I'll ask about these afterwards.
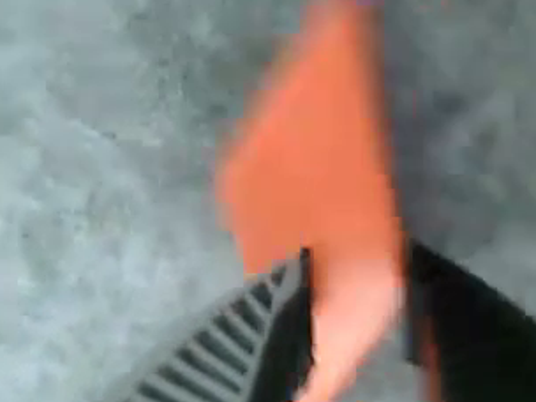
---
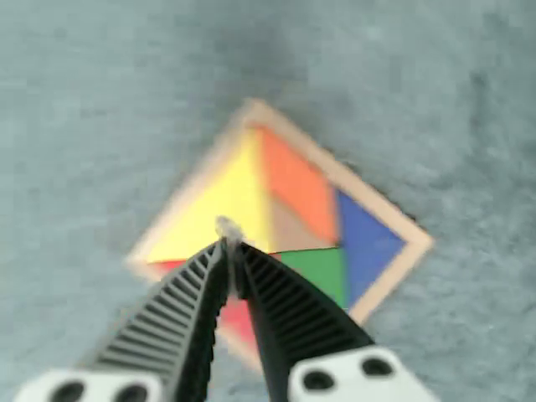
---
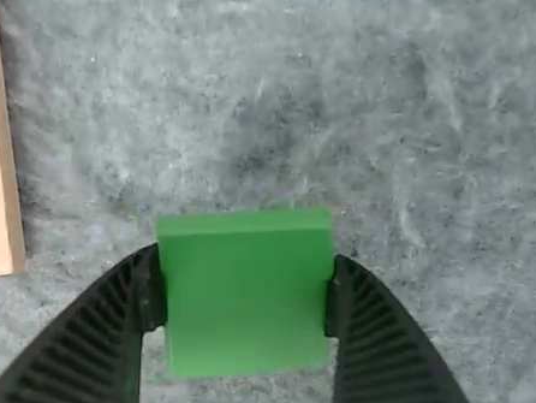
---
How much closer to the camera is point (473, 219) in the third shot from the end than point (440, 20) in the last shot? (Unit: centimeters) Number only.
2.4

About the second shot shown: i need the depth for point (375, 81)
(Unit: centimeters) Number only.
17.5

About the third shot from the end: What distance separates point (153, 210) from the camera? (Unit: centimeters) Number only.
13.7

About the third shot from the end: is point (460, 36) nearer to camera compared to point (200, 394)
no

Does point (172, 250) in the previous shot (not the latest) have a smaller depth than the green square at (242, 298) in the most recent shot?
no

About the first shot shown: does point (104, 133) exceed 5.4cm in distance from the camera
yes

